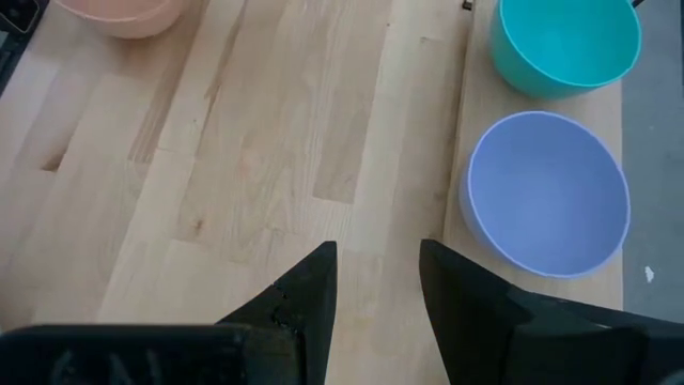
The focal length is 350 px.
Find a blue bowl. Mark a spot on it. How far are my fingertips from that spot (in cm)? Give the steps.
Where the fingertips would meet: at (376, 255), depth ≈ 10.9 cm
Blue bowl: at (545, 196), depth ≈ 35.2 cm
Ahead = object depth − fingertip depth = 35.2 − 10.9 = 24.3 cm
Right of the fingertips ≈ 19.6 cm
Down from the fingertips ≈ -1.8 cm
Distance = √(ahead² + right² + down²) = √(24.3² + 19.6² + (-1.8)²) = 31.3 cm
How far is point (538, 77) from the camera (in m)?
0.330
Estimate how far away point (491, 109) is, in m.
0.398
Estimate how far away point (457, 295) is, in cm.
7.7
